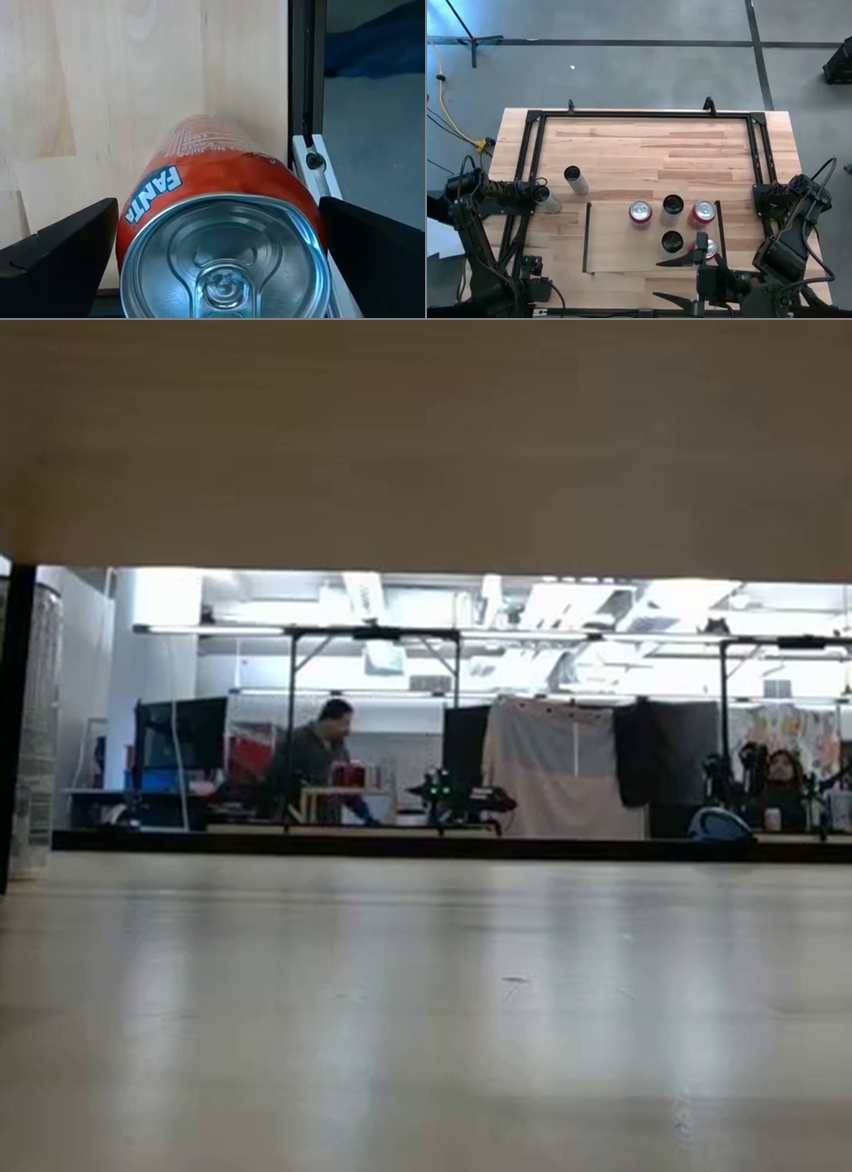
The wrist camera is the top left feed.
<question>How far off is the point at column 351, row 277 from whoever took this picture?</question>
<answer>91 mm</answer>
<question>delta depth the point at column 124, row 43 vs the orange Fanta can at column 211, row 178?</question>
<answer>99 mm</answer>
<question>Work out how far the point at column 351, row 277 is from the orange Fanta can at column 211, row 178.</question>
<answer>57 mm</answer>
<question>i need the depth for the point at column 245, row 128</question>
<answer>187 mm</answer>
